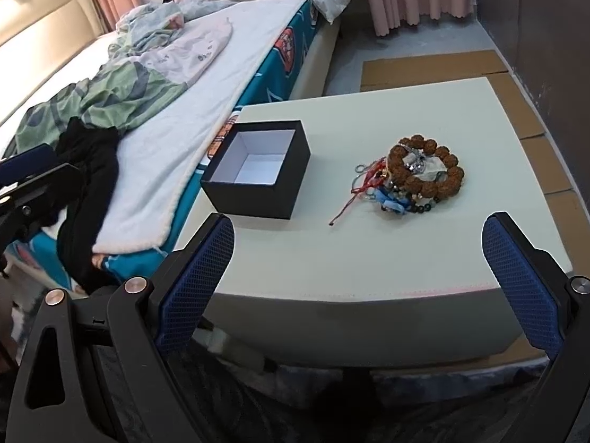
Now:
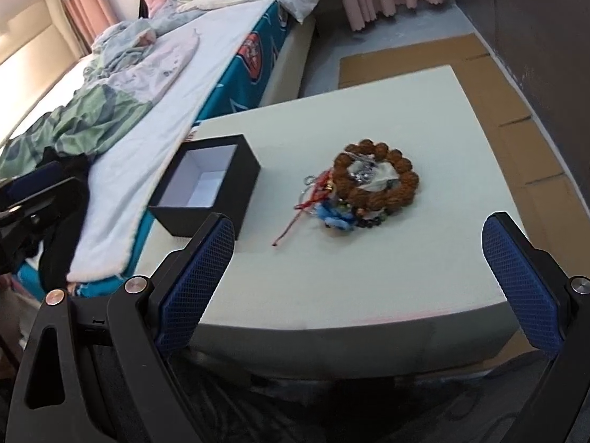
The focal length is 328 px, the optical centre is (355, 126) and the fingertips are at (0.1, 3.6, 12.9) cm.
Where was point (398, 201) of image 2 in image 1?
[448, 191]
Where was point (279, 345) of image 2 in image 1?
[322, 320]
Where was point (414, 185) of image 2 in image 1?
[460, 178]
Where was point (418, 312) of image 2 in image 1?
[462, 286]
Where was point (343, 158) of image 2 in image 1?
[399, 149]
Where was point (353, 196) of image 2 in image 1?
[410, 183]
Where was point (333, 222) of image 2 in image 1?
[391, 206]
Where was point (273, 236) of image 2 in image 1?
[329, 216]
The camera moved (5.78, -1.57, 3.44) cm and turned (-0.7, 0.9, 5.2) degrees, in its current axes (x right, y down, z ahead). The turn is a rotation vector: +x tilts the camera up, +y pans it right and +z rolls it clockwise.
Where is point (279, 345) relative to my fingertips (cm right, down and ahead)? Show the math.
Same point in image 1: (322, 320)
Lens distortion: too large to triangulate
Depth by eye ≈ 27.5 cm
Right of the camera ≈ -7.9 cm
Down from the camera ≈ 22.4 cm
From the fingertips = (right, down, depth) - fingertips = (-7.9, 22.4, 27.5) - (0.1, 3.6, 12.9) = (-8.0, 18.8, 14.6) cm
Is that point where the fingertips would close? no
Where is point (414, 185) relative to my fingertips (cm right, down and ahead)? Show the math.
Same point in image 1: (460, 178)
Lens distortion: too large to triangulate
Depth by eye ≈ 31.9 cm
Right of the camera ≈ 5.8 cm
Down from the camera ≈ 5.9 cm
From the fingertips = (right, down, depth) - fingertips = (5.8, 5.9, 31.9) - (0.1, 3.6, 12.9) = (5.7, 2.3, 19.0) cm
Is that point where the fingertips would close? no
